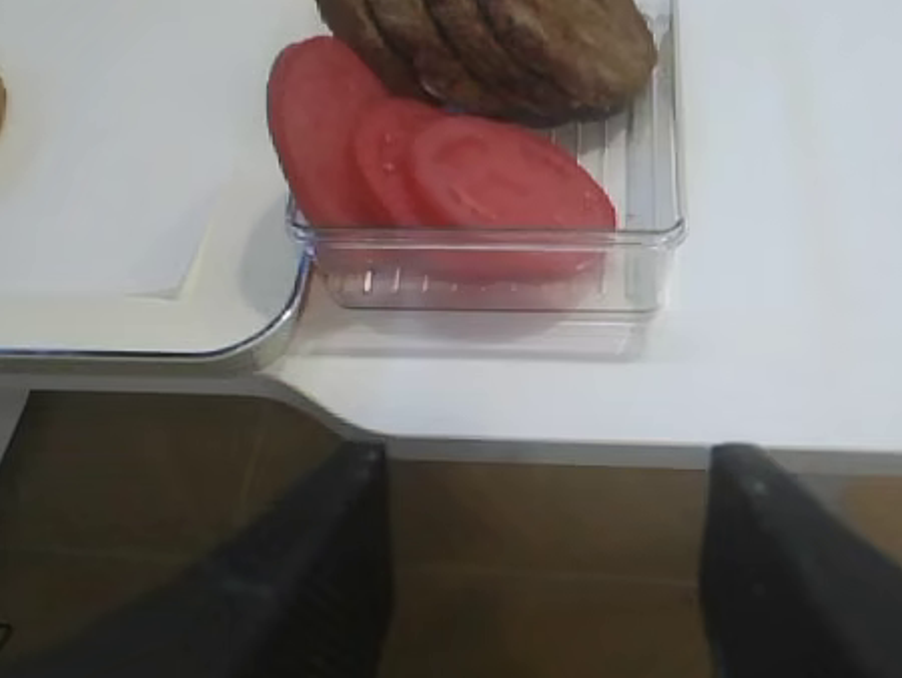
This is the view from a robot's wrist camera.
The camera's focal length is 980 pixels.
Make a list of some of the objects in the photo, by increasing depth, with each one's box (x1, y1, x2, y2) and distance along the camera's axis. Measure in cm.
1. red tomato slice: [269, 36, 389, 227]; 33.8 cm
2. red tomato slice: [411, 116, 615, 231]; 34.7 cm
3. red tomato slice: [353, 98, 445, 227]; 34.8 cm

